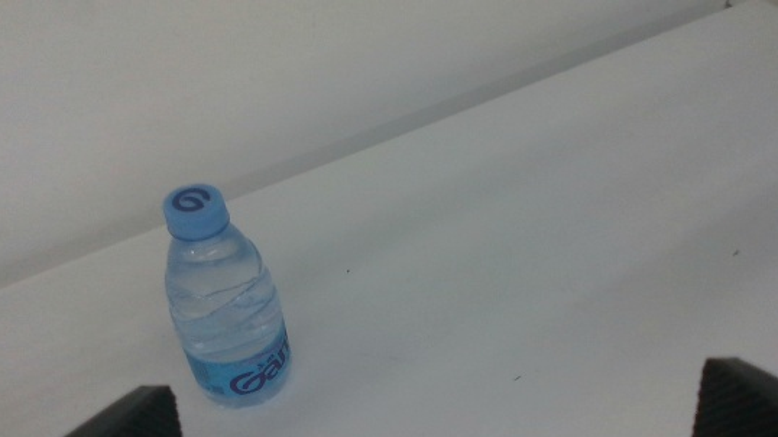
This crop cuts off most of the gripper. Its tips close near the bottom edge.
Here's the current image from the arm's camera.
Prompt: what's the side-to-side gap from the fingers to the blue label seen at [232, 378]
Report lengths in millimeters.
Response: left 120 mm

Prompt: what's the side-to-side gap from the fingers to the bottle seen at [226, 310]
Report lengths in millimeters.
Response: left 113 mm

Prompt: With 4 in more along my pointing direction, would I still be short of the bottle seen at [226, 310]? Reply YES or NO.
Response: YES

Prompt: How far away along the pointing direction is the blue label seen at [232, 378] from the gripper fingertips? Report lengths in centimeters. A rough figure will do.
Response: about 27 cm

